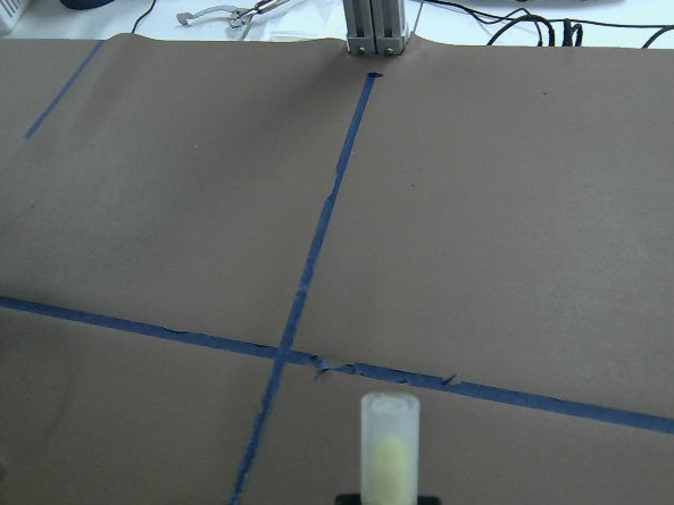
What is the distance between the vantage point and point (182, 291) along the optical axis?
0.469 metres

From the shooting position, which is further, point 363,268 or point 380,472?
point 363,268

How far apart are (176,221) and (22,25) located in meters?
0.773

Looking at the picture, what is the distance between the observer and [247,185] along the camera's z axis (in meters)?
0.528

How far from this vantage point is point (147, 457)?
389 millimetres

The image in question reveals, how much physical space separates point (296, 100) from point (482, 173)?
23.0 cm

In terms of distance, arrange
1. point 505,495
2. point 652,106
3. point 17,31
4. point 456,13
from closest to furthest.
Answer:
1. point 505,495
2. point 652,106
3. point 456,13
4. point 17,31

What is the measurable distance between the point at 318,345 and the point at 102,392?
178 millimetres

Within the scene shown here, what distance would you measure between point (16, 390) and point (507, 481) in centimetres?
39.1

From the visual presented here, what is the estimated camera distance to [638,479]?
1.078 ft

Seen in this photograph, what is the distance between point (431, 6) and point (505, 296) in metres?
0.581

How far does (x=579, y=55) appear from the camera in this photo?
553 mm

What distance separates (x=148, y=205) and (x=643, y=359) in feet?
1.499

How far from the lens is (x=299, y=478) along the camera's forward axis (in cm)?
36.3

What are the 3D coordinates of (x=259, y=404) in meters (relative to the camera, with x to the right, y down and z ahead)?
(-0.058, 0.115, 0.398)

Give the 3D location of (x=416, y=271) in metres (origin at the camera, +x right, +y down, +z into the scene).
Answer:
(0.067, 0.016, 0.440)

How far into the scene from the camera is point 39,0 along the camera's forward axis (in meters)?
1.046

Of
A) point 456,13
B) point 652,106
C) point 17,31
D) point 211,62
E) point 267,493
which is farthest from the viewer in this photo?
point 17,31

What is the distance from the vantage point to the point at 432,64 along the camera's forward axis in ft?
1.917

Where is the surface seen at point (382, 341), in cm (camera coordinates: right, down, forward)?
(3.5, 6.9, 41.0)

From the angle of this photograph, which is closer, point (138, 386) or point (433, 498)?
point (433, 498)

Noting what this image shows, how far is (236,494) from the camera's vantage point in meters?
0.365

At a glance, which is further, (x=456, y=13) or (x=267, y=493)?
(x=456, y=13)
